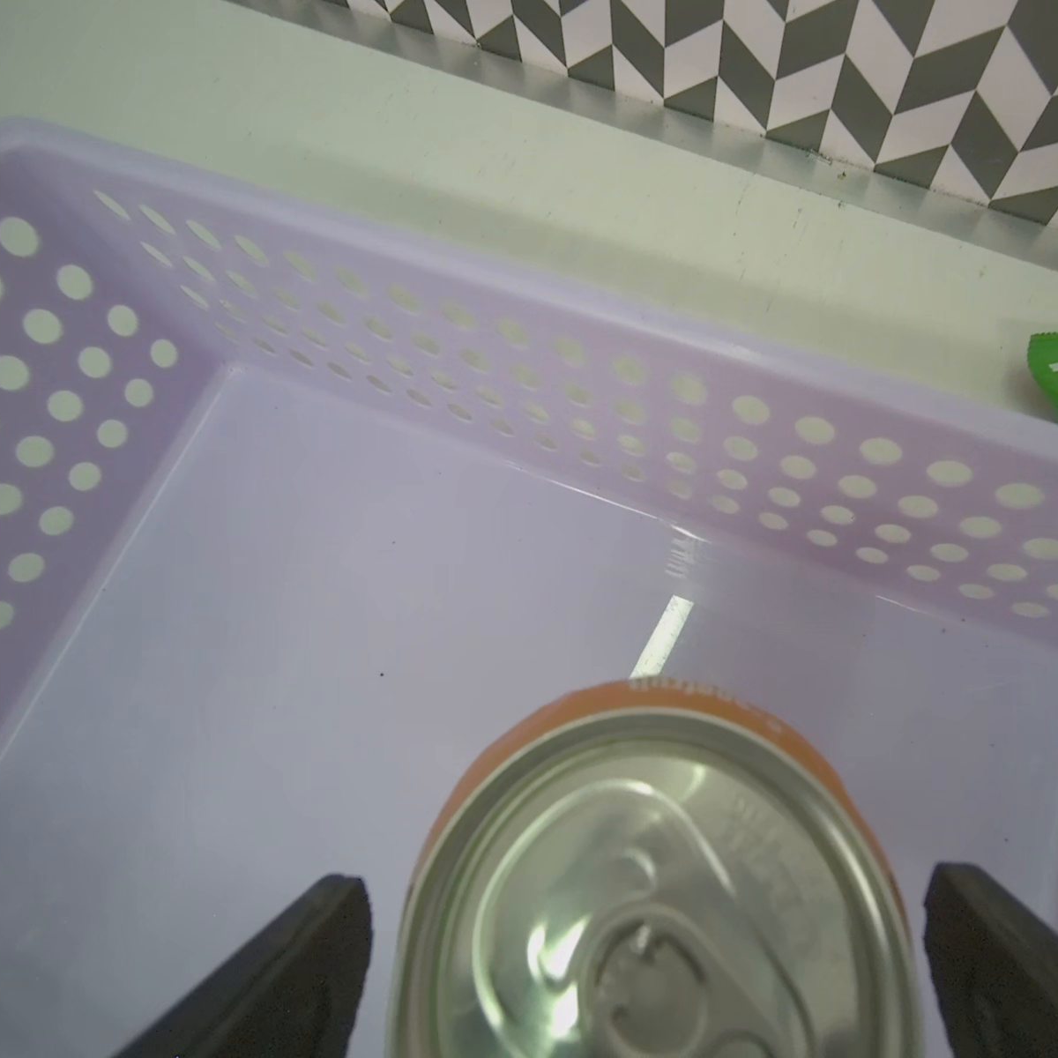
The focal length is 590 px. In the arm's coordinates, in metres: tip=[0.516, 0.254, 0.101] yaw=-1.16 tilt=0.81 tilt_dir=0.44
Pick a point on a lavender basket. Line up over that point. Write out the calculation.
Lavender basket: pixel (204, 490)
Spot straight below the gripper: (616, 892)
Gap right in the picture ≈ -0.150 m
Gap up in the picture ≈ 0.106 m
Picture right, in the arm's axes = (cos(yaw), sin(yaw)) = (cos(-1.16), sin(-1.16)) = (0.399, -0.917)
Picture up, in the arm's axes = (-sin(yaw), cos(yaw)) = (0.917, 0.399)
Move = gap right × picture right + gap up × picture up = -0.150 × (0.399, -0.917) + 0.106 × (0.917, 0.399) = (0.037, 0.180) m
Target = tip + move = (0.516, 0.254) + (0.037, 0.180) = (0.553, 0.434) m
Distance to move = √(0.037² + 0.180²) = 0.184 m
Already lined up (within 0.02 m)? 0.184 ≥ 0.02, so no
